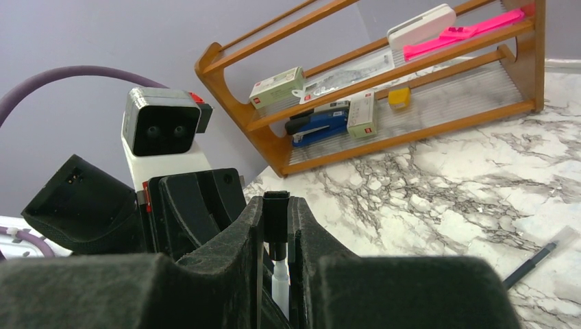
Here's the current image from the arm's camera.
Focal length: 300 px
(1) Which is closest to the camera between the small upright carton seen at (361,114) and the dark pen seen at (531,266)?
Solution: the dark pen
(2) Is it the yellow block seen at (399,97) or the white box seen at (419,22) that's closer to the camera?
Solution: the white box
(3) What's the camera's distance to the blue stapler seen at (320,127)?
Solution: 26.8 inches
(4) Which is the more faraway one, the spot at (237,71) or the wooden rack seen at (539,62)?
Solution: the spot at (237,71)
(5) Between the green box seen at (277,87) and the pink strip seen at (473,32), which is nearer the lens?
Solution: the pink strip
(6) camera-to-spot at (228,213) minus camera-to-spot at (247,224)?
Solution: 3.6 inches
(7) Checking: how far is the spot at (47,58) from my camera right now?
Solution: 19.8 inches
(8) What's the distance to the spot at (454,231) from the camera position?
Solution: 16.3 inches
